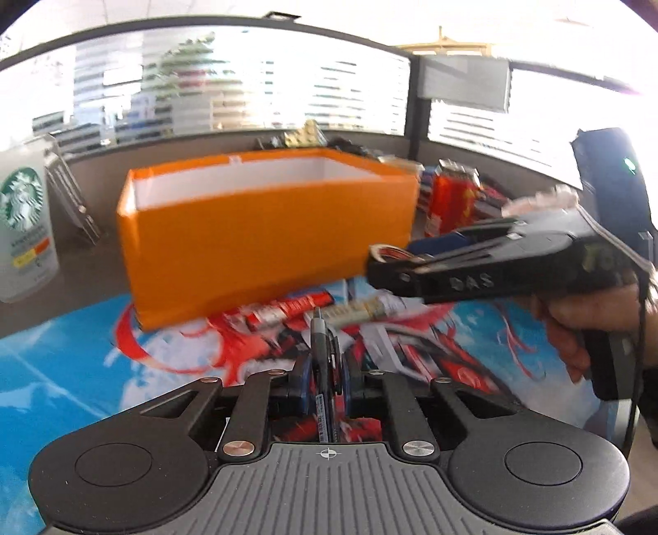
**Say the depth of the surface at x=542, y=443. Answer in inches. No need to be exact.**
2

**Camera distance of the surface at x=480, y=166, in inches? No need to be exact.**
22

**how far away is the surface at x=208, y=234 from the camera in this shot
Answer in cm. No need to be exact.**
21

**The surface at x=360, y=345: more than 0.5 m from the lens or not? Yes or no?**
No

